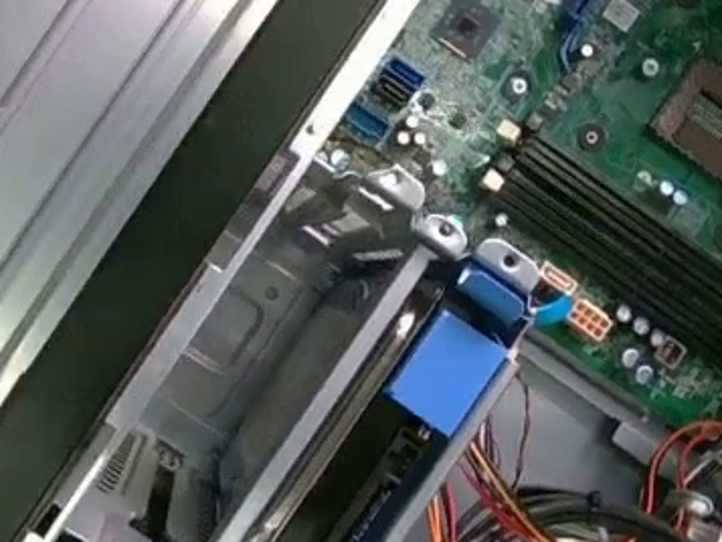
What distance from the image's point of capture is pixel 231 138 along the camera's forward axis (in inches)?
7.00

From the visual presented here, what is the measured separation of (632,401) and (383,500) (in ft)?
0.651

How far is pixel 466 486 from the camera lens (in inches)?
12.18

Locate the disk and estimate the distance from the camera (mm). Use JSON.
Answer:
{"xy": [358, 498], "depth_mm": 205}

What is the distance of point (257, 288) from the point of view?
1.143ft

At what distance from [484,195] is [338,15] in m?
0.178

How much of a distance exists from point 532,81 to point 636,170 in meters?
0.059

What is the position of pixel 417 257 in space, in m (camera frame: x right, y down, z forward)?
(0.014, -0.003, 0.205)

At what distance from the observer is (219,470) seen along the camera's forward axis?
326mm

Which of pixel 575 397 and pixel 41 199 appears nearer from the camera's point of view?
pixel 41 199

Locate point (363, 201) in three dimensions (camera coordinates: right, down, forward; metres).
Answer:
(0.000, -0.019, 0.222)

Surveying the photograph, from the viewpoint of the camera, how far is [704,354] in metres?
0.368

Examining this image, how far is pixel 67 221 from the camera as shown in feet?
1.099

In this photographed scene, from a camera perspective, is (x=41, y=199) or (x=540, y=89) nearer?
(x=41, y=199)

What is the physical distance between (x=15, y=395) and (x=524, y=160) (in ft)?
0.788

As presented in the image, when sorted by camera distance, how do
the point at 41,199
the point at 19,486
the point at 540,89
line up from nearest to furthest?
the point at 19,486 → the point at 41,199 → the point at 540,89

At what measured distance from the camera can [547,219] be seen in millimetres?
351

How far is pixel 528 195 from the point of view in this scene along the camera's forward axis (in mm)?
349
